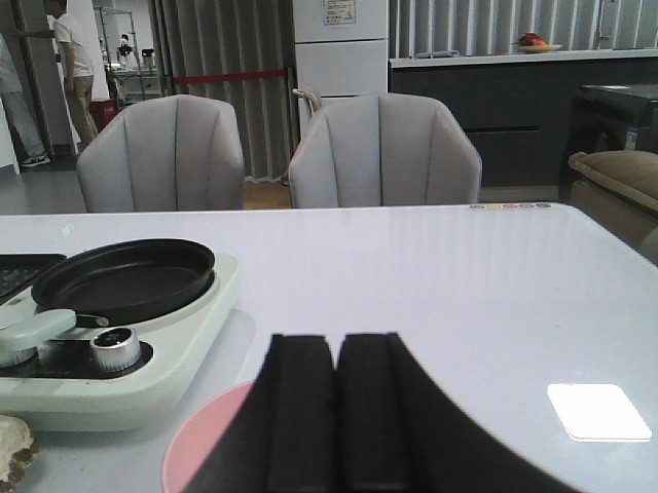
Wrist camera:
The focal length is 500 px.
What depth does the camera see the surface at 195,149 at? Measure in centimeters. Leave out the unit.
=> 130.7
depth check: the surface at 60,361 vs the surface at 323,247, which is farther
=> surface at 323,247
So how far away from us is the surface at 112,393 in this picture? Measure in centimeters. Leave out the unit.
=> 35.9
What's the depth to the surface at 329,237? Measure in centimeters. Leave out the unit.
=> 77.5
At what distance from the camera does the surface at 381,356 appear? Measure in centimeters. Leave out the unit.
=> 10.2
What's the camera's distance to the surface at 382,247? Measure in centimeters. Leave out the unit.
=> 72.4
